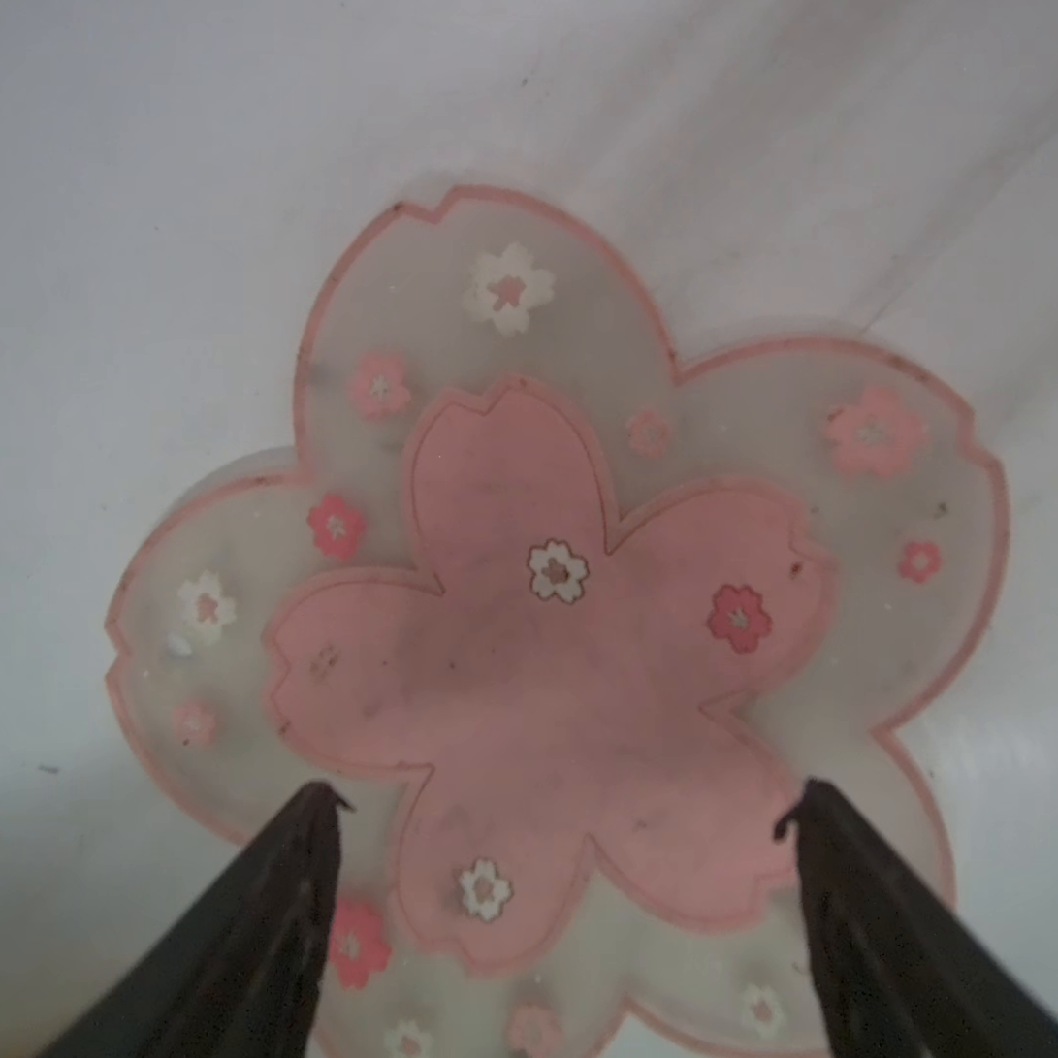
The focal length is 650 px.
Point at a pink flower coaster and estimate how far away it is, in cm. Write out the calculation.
Pixel: (600, 588)
Endpoints: (170, 515), (949, 852)
Size in the image = √((949 - 170)² + (852 - 515)²) = 849 px
Physical size ≈ 14.8 cm
Distance from the camera = focal length · physical size / size in the image = 650 · 14.8 / 849 = 11.3 cm
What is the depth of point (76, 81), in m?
0.111
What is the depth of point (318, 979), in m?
0.087
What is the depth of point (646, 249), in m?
0.108
